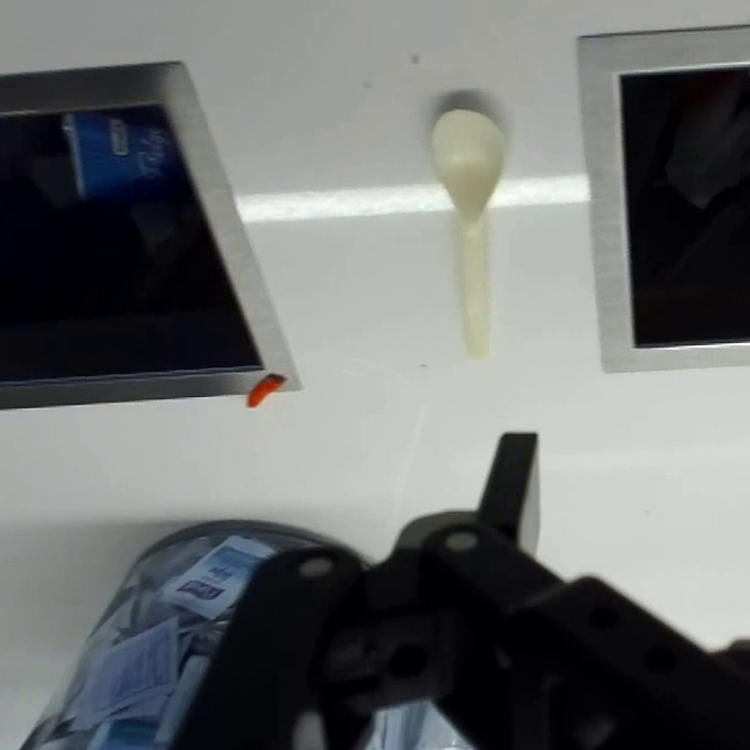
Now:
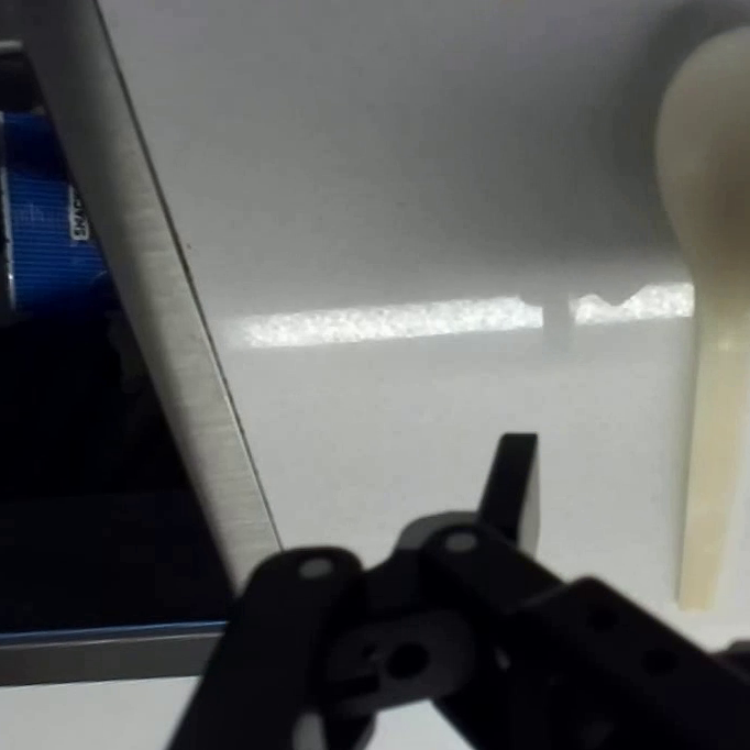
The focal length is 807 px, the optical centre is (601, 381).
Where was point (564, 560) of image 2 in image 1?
[415, 333]
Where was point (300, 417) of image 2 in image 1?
[287, 264]
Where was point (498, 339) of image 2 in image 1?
[376, 229]
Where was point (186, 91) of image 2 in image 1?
[234, 121]
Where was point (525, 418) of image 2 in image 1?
[391, 265]
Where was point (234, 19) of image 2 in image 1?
[255, 93]
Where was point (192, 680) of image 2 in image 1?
[236, 397]
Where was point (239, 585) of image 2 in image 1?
[259, 347]
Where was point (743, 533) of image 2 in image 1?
[496, 321]
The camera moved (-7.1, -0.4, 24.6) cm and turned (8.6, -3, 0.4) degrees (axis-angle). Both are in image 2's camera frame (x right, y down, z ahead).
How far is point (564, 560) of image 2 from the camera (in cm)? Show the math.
Match in image 1: (415, 333)
Lens distortion: small
Corrected for the turn = (415, 333) rotated by (-8.6, 3, -0.4) degrees = (459, 455)
Disparity in x = 459 - 564 = -105 px
Pixels from centre = 459 - 601 = -142 px
Depth = (focal length × move right - pixels from centre × move ahead) / disparity = (807 × (-7.1) - (-142) × 24.6) / (-105) = (-5729.7 - (-3493.2)) / (-105) = -2236.5 / (-105) = 21.3 cm
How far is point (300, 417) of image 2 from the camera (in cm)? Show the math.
Match in image 1: (287, 264)
Lens distortion: small
Corrected for the turn = (287, 264) rotated by (-8.6, 3, -0.4) degrees = (337, 389)
Disparity in x = 337 - 300 = 37 px
Pixels from centre = 337 - 601 = -264 px
Depth = (focal length × move right - pixels from centre × move ahead) / disparity = (807 × (-7.1) - (-264) × 24.6) / 37 = (-5729.7 - (-6494.4)) / 37 = 764.7 / 37 = 20.7 cm
